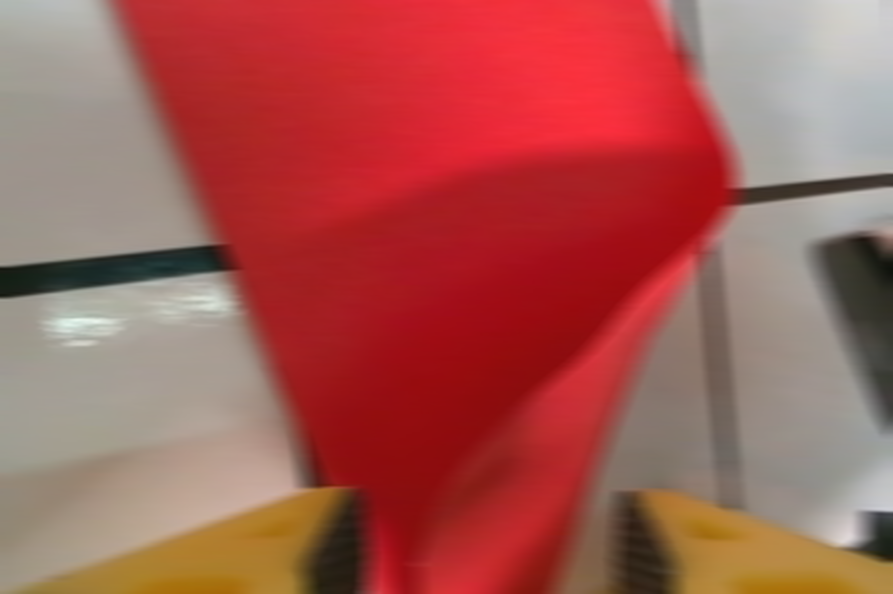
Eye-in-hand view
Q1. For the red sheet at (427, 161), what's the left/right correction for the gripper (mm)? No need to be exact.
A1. Left 11 millimeters

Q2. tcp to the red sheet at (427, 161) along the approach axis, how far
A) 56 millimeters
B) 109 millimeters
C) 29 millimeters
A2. A)

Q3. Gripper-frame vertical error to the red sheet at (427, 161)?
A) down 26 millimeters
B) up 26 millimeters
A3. B)

